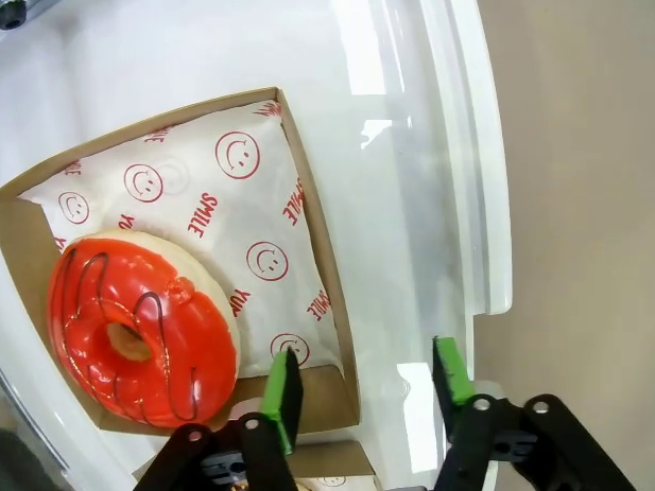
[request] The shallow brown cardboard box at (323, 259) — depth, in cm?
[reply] 15.1cm
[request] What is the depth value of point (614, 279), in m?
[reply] 0.160m
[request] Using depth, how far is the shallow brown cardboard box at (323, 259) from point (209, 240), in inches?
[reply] 1.9in
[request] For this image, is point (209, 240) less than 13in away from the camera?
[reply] yes
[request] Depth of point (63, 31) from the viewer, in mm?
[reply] 119mm
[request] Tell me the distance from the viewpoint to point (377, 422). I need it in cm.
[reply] 18.4cm
